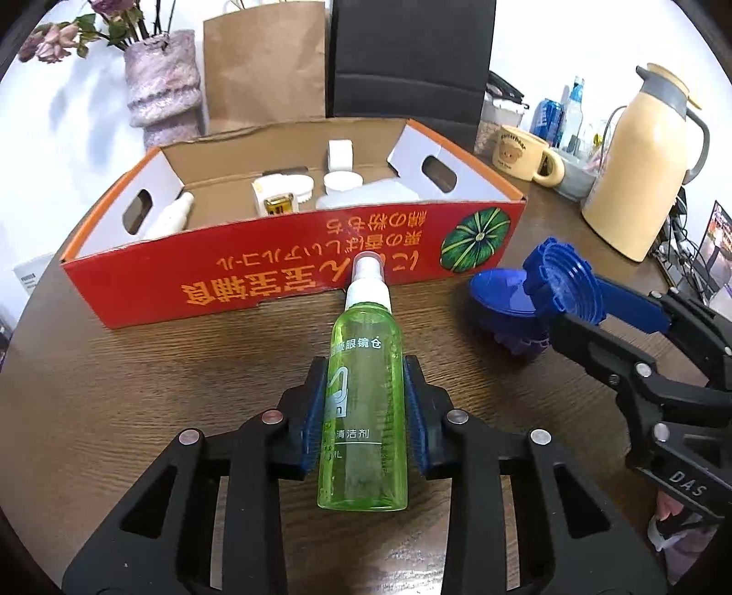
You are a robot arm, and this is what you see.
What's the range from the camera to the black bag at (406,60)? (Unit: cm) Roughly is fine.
31
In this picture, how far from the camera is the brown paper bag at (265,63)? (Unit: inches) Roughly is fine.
12
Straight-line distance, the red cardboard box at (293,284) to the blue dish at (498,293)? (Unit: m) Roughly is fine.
0.13
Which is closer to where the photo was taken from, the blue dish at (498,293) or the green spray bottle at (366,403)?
green spray bottle
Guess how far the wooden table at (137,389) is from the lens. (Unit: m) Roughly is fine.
0.12
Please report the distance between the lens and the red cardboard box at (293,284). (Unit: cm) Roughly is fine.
17
